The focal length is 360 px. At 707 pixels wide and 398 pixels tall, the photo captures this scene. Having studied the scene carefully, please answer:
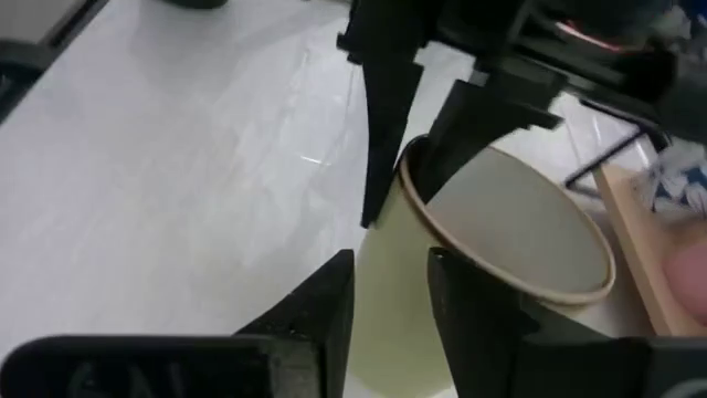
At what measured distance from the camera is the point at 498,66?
0.12 meters

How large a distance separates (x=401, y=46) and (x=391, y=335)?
0.11 metres

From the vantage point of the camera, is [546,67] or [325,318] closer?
[325,318]

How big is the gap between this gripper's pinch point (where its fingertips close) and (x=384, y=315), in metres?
0.05

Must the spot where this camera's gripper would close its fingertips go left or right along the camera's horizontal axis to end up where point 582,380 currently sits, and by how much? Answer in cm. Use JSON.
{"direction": "right", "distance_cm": 1.7}

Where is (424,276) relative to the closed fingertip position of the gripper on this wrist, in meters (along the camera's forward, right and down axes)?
(0.015, 0.013, 0.008)

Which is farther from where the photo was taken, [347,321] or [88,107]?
[88,107]

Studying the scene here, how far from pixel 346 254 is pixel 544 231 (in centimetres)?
10.9

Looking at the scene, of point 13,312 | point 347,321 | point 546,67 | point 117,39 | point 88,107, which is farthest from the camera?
point 117,39

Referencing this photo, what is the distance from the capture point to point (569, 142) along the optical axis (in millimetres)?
459

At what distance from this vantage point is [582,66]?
112mm

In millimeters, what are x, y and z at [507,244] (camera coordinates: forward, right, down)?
(168, 72, 21)

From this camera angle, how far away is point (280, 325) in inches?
2.40

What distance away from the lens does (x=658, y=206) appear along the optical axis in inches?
13.43

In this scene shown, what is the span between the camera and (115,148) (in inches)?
10.05

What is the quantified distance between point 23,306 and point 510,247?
258mm

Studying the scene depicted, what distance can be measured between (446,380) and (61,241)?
0.765 ft

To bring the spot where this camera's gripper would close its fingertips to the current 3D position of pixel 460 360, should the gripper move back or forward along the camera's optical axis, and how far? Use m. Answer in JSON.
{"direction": "back", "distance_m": 0.028}

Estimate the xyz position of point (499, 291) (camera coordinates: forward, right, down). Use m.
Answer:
(0.074, 0.030, 0.019)

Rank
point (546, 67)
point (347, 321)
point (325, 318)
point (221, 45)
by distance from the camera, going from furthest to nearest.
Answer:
point (221, 45)
point (546, 67)
point (347, 321)
point (325, 318)

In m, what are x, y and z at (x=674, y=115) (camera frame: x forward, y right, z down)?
(0.104, 0.093, -0.025)

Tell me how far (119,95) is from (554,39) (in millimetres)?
301

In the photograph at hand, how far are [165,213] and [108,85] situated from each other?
12.4 centimetres

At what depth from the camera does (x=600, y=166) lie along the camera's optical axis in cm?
37.2

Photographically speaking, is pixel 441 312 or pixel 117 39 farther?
pixel 117 39

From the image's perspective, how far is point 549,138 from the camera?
448 millimetres

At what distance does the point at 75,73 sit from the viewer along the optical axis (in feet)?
0.90
